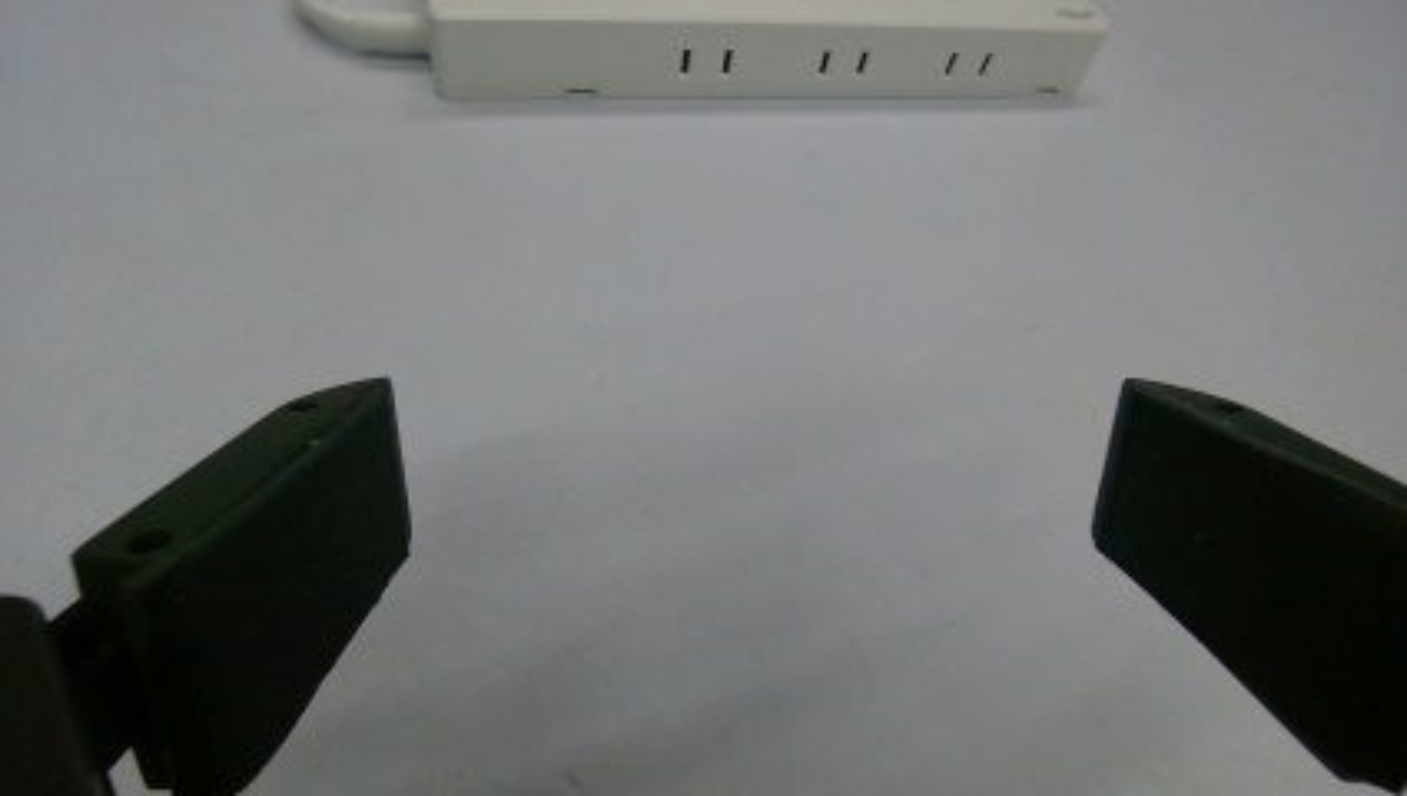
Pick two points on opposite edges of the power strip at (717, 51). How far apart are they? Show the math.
Real size ≈ 23.2 cm
Edges: (366, 51), (1096, 51)
Size in pixels = 1096 - 366 = 730 px
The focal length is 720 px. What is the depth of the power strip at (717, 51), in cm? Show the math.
Depth = focal length * real size / size in pixels = 720 * 23.2 / 730 = 22.9 cm
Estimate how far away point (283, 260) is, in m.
0.164
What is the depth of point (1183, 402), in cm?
8.2
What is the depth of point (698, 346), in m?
0.166
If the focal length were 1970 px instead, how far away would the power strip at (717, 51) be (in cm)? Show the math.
Depth = focal length * real size / size in pixels = 1970 * 23.2 / 730 = 62.6 cm
